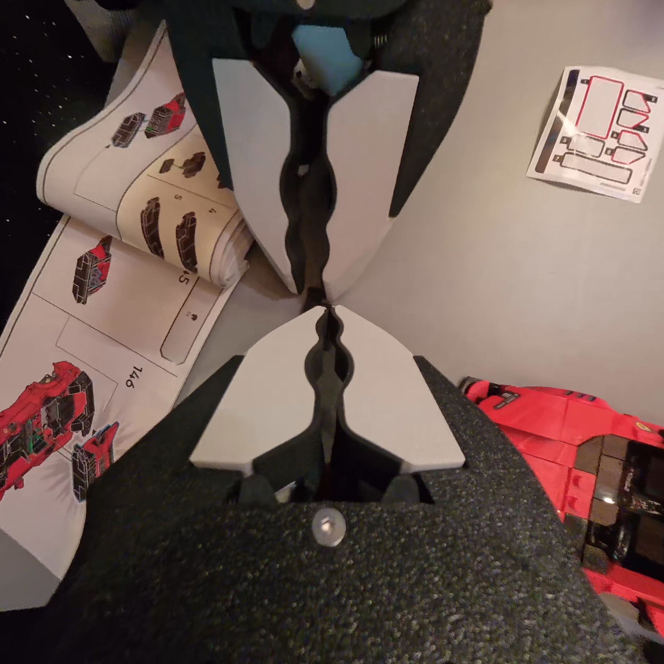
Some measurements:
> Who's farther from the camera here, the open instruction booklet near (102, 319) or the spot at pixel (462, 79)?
open instruction booklet near (102, 319)
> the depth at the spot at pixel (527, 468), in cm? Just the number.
6.4
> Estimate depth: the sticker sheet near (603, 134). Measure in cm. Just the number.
14.1
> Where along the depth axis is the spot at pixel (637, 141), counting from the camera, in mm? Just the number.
139
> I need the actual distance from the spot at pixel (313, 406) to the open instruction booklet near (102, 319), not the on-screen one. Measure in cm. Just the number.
16.1
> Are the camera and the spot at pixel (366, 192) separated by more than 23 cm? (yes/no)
no
